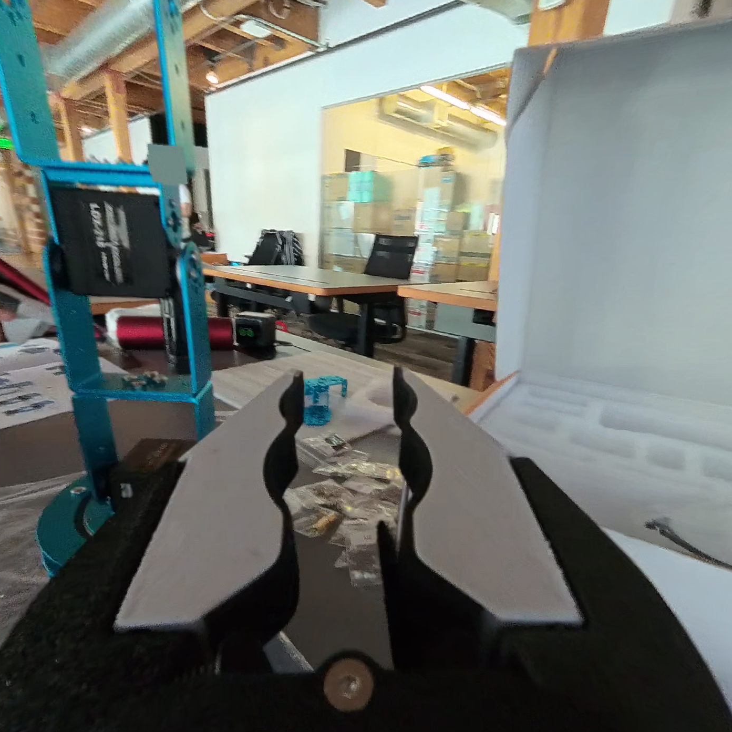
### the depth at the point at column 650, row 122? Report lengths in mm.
The depth is 323 mm.

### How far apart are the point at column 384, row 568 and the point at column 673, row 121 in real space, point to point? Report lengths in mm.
I get 363 mm.

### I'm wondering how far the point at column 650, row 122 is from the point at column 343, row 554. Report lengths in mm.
About 372 mm, straight-line.

